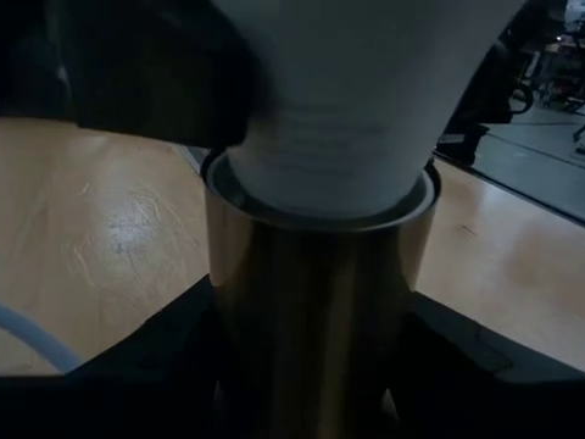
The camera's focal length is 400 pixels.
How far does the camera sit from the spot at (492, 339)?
71mm.
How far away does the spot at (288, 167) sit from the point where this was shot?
59mm.
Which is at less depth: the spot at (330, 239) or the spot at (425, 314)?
The spot at (330, 239).
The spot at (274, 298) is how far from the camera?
66mm.
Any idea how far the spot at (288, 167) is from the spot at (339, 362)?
38mm.
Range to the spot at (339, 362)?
73mm.
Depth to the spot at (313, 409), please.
77mm.
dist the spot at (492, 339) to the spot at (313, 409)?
35mm.
